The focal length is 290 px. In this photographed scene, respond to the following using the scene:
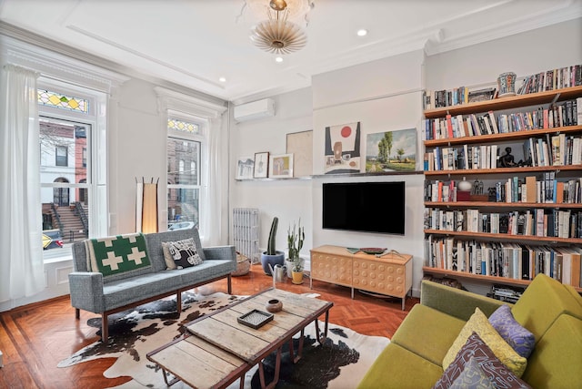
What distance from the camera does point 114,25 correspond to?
3.00 meters

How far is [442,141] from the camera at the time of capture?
3.15m

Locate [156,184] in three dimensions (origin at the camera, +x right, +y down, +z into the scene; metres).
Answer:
(-1.94, -0.14, 4.14)

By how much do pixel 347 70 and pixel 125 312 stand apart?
13.1ft

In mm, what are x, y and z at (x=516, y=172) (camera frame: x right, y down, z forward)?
(2350, -227, 2969)

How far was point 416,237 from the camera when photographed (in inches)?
136

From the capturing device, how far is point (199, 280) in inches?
129

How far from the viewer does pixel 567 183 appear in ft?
8.58

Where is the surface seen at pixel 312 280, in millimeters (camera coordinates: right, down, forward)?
(293, 1171, 3912)

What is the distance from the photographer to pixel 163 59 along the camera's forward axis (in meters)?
3.84

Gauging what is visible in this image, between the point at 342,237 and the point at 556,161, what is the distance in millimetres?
2394

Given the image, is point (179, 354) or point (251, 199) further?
point (251, 199)

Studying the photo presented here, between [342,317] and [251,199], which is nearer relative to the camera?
[342,317]

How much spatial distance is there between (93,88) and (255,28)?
2.75 meters

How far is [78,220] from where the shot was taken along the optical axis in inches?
150

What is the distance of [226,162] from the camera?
5551 millimetres

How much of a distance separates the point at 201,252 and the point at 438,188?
9.94 feet

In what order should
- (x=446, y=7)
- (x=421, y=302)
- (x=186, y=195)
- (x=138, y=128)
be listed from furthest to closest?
(x=186, y=195) > (x=138, y=128) > (x=446, y=7) > (x=421, y=302)

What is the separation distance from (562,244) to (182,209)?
16.7ft

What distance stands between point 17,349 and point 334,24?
4.12m

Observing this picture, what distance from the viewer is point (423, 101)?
3.36 metres

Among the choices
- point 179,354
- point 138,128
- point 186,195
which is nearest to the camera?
point 179,354

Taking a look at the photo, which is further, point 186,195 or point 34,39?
point 186,195
